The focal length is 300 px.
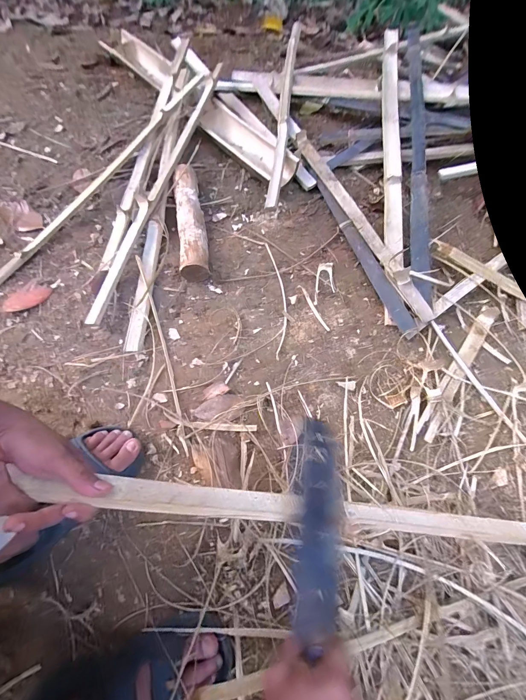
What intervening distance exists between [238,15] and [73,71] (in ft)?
2.275

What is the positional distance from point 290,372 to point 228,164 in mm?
624

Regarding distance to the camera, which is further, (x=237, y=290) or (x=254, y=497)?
(x=237, y=290)

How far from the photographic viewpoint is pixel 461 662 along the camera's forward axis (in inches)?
16.21

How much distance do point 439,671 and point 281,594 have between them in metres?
0.224

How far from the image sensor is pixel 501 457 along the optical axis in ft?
1.718

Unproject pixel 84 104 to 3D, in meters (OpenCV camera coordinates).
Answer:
(-0.558, -0.770, 0.938)

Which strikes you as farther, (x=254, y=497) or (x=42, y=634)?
(x=42, y=634)

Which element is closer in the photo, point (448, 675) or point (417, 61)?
point (448, 675)

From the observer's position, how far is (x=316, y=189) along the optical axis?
2.542 ft

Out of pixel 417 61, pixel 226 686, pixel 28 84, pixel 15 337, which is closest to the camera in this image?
pixel 226 686

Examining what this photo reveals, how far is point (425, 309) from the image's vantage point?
1.967ft

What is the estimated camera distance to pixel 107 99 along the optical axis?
0.986 metres

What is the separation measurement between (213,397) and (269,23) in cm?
146.5

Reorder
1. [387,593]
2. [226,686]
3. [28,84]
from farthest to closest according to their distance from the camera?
[28,84] > [387,593] > [226,686]

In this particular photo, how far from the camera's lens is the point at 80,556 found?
1.521ft

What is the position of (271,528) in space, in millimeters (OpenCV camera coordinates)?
(13, 288, 482)

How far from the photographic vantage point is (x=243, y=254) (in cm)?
70.3

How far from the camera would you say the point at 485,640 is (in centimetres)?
41.1

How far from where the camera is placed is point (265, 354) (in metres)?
0.606

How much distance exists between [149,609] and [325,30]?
6.041ft

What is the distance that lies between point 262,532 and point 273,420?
0.178 metres

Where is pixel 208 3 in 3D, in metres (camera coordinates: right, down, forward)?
(-0.217, -1.382, 1.193)
